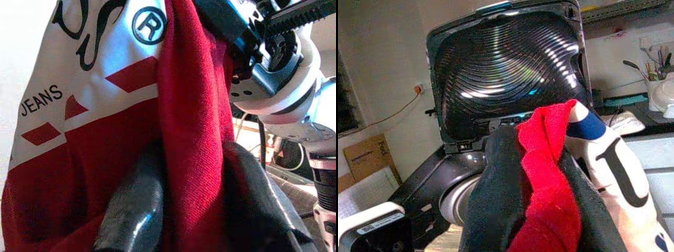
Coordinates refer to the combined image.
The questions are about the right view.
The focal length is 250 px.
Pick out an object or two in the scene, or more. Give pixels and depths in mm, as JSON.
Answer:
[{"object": "dark desk", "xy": [654, 110], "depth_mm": 1250}]

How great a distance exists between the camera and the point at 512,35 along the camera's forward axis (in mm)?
695

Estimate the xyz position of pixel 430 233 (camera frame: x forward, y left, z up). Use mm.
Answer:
(538, 164, -232)

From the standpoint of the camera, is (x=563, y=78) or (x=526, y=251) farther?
(x=563, y=78)

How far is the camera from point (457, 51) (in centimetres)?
75.3

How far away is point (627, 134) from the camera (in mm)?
1109

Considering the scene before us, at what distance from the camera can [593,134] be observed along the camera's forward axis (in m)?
0.101

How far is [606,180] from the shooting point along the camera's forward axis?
0.106m

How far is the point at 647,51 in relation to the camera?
1347 millimetres

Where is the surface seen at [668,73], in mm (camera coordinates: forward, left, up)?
(1225, -811, 262)

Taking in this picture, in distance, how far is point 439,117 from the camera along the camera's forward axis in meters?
0.805

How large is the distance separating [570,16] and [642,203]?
64.3 centimetres

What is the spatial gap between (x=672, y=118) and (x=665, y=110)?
0.069 meters

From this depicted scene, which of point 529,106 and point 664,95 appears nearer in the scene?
point 529,106

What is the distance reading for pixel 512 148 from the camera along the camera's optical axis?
0.241 feet

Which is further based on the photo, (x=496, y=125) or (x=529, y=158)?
(x=496, y=125)

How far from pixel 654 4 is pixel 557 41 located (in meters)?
0.791

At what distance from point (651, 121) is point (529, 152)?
1.251m
